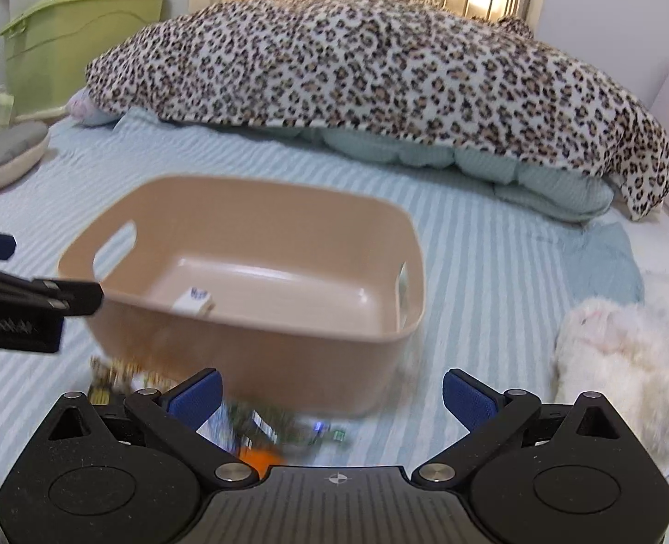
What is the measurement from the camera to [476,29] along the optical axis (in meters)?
0.56

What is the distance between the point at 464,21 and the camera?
0.58 m

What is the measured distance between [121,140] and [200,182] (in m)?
0.57

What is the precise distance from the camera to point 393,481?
0.175 ft

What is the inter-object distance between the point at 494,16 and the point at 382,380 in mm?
1957

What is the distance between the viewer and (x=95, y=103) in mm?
740

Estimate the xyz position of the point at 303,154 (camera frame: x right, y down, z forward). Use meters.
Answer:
(-0.064, -0.242, 0.684)

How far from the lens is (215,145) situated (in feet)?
2.29

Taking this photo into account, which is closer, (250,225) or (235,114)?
(250,225)

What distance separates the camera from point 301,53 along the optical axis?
24.16 inches

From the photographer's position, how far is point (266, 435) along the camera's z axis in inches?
8.77

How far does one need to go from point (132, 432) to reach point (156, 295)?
32.7 cm

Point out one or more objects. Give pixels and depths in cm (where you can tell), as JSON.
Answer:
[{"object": "green storage box", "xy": [71, 41]}, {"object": "white plush toy", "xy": [626, 365], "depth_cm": 23.2}]

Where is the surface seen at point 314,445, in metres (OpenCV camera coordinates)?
(-0.015, 0.126, 0.231)

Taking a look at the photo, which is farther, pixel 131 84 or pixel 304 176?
pixel 131 84

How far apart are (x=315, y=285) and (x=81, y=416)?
1.122ft

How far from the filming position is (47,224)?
42.3cm

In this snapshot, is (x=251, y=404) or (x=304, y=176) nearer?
(x=251, y=404)
